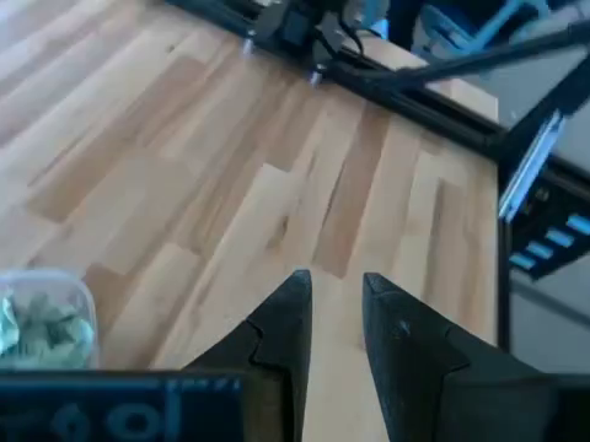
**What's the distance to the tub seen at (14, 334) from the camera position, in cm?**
around 26.2cm

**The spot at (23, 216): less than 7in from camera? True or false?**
false

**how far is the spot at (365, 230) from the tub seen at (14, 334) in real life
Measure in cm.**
around 33.8cm

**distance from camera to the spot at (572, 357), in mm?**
around 1387mm

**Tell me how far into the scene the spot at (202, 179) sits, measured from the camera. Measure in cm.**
around 43.3cm

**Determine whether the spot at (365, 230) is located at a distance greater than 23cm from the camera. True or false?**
true

